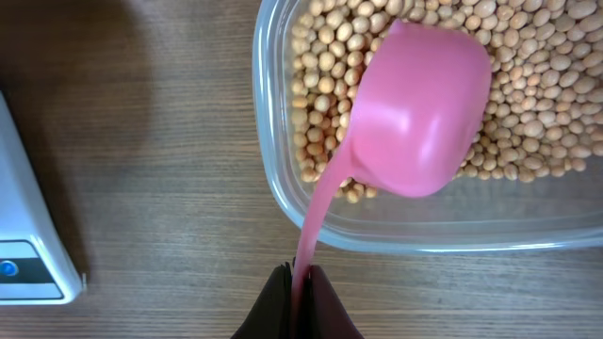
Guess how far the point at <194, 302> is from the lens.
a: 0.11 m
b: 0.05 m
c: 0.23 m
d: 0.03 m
c
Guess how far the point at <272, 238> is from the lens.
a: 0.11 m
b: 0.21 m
b
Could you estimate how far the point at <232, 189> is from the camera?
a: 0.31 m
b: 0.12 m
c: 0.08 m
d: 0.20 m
d
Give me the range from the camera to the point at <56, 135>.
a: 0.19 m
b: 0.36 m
a
